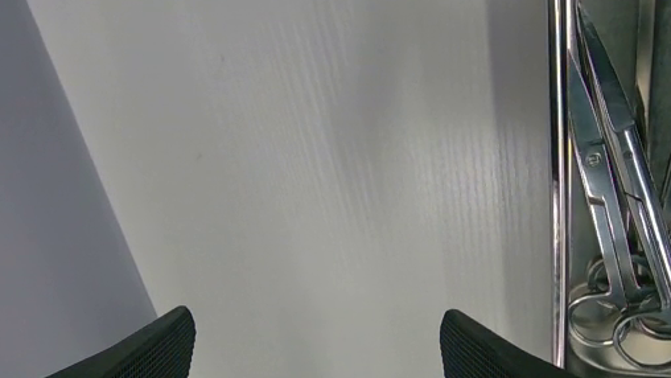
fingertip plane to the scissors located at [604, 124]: 8.4 cm.
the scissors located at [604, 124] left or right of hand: Right.
